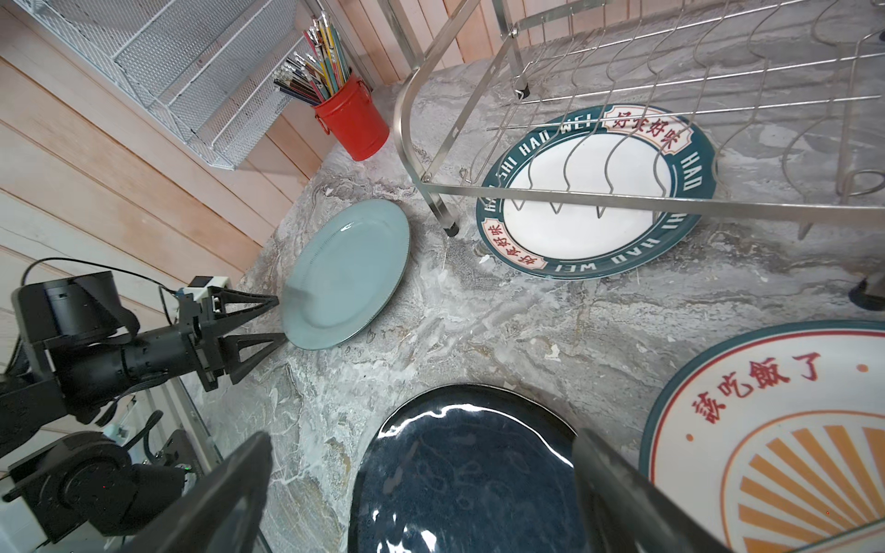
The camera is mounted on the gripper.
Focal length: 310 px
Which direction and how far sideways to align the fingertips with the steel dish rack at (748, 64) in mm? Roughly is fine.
right 317 mm
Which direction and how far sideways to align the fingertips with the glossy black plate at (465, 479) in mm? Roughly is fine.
right 35 mm
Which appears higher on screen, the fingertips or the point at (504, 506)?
the fingertips
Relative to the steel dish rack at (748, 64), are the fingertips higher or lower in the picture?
lower
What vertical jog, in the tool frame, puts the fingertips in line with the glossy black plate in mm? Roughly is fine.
down 145 mm
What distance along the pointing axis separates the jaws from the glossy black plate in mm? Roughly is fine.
78 mm
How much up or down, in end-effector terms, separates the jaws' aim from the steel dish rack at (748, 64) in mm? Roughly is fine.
up 120 mm
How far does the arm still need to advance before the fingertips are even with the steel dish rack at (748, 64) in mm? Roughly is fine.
282 mm
